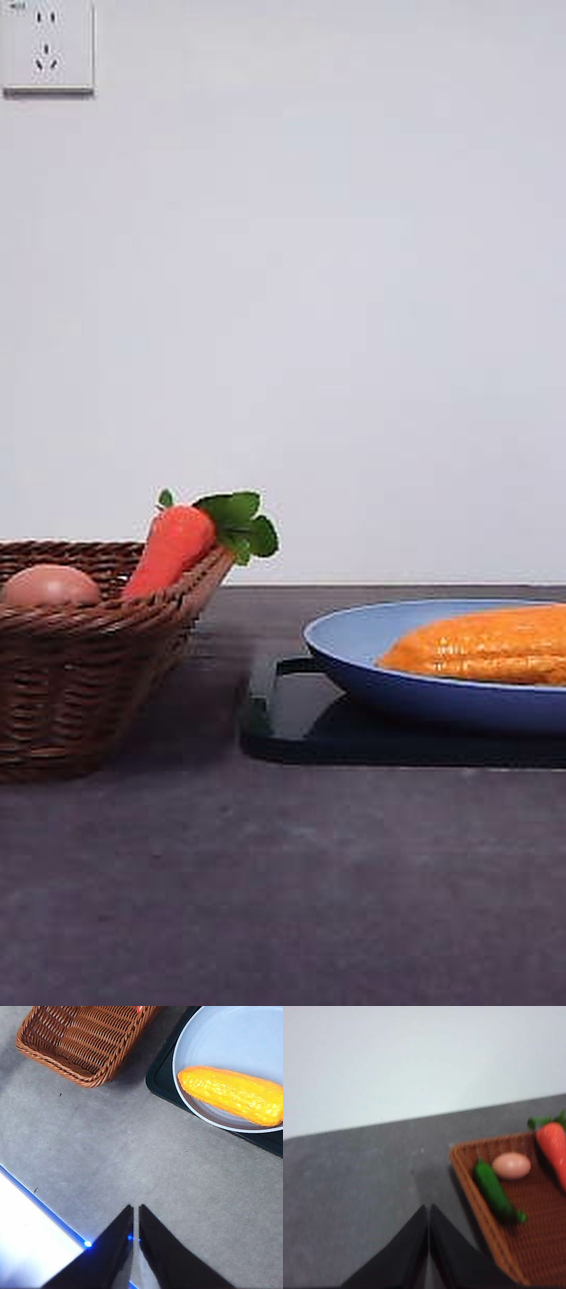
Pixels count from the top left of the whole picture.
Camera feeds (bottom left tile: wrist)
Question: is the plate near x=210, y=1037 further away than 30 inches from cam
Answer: no

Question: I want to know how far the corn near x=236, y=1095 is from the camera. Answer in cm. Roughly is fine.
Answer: 31 centimeters

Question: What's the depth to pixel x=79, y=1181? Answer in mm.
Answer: 401 millimeters

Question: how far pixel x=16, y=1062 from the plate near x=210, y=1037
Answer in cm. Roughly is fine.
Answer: 35 centimeters

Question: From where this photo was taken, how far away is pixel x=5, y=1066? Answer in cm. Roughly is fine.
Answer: 52 centimeters

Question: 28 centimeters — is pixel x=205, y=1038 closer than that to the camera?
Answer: no

